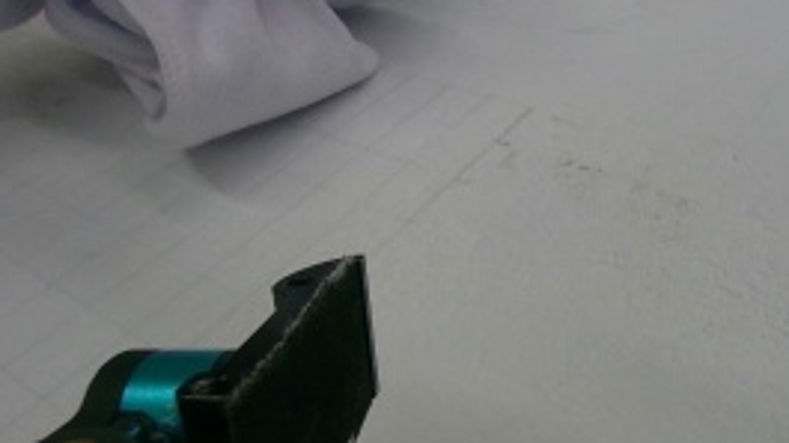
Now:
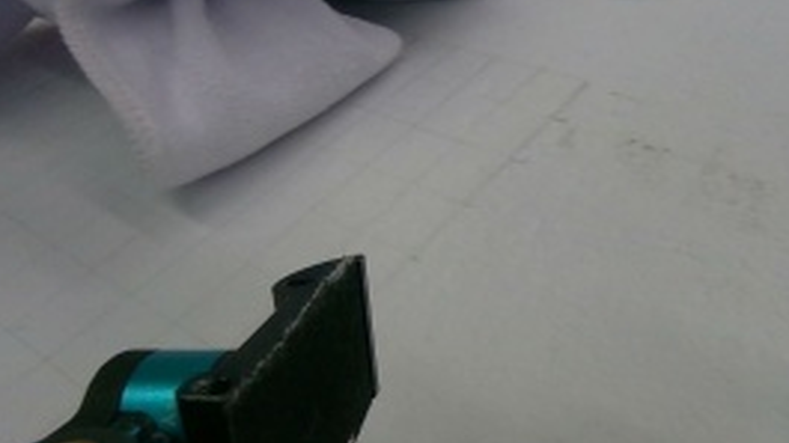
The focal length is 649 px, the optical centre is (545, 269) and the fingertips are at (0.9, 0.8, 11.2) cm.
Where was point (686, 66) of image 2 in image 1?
[622, 94]
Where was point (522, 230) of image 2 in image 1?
[461, 244]
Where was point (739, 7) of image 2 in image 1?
[675, 39]
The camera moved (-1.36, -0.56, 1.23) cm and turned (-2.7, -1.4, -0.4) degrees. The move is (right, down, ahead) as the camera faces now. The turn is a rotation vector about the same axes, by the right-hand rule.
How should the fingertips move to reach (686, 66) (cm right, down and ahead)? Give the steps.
In image 1: (622, 94)
Lens distortion: small
Without the rotation = (622, 94) rotated by (2.7, 1.4, 0.4) degrees = (641, 61)
Disparity in x = 641 - 686 = -45 px
Pixels from centre = 641 - 545 = 96 px
Depth = (focal length * move right - pixels from centre * move ahead) / disparity = (649 * (-1.36) - 96 * 1.23) / (-45) = (-882.64 - 118.08) / (-45) = -1000.72 / (-45) = 22.2 cm
Right of the camera = (x - centre x) * depth / focal length = (686 - 545) * 22.2 / 649 = 4.8 cm
Down from the camera = (y - centre y) * depth / focal length = (66 - 269) * 22.2 / 649 = -6.9 cm
Offset = (right, down, depth) - fingertips = (4.8, -6.9, 22.2) - (0.9, 0.8, 11.2) = (3.9, -7.7, 11.0) cm
Between the fingers? no
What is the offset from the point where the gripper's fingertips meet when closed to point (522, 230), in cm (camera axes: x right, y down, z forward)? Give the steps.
In image 1: (461, 244)
Lens distortion: small
Without the rotation = (461, 244) rotated by (2.7, 1.4, 0.4) degrees = (477, 213)
Disparity in x = 477 - 522 = -45 px
Pixels from centre = 477 - 545 = -68 px
Depth = (focal length * move right - pixels from centre * move ahead) / disparity = (649 * (-1.36) - (-68) * 1.23) / (-45) = (-882.64 - (-83.64)) / (-45) = -799 / (-45) = 17.8 cm
Right of the camera = (x - centre x) * depth / focal length = (522 - 545) * 17.8 / 649 = -0.6 cm
Down from the camera = (y - centre y) * depth / focal length = (230 - 269) * 17.8 / 649 = -1.1 cm
Offset = (right, down, depth) - fingertips = (-0.6, -1.1, 17.8) - (0.9, 0.8, 11.2) = (-1.5, -1.9, 6.6) cm
Between the fingers? no
